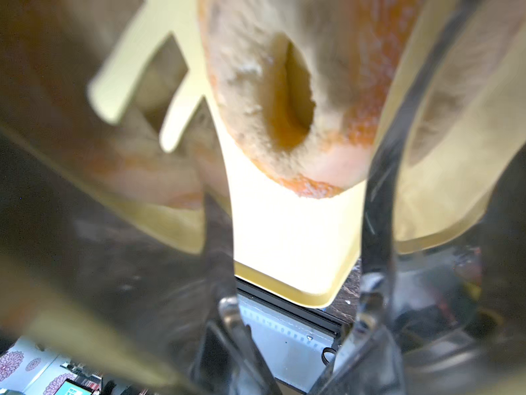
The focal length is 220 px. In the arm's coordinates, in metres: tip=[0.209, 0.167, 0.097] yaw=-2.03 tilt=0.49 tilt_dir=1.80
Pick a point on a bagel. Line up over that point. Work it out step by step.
Bagel: pixel (325, 38)
Where the gripper would land: (338, 210)
Offset right in the image ≈ -0.007 m
Offset up in the image ≈ 0.091 m
Image right, in the arm's axes = (cos(yaw), sin(yaw)) = (cos(-2.03), sin(-2.03)) = (-0.443, -0.896)
Image up, in the arm's axes = (-sin(yaw), cos(yaw)) = (0.896, -0.443)
Move = offset right * image right + offset up * image up = -0.007 * (-0.443, -0.896) + 0.091 * (0.896, -0.443) = (0.085, -0.034) m
Target = tip + move = (0.209, 0.167) + (0.085, -0.034) = (0.294, 0.133) m
Length of the move = sqrt(0.085^2 + (-0.034)^2) = 0.092 m
Already lined up (within 0.02 m)? 0.092 >= 0.02, so no
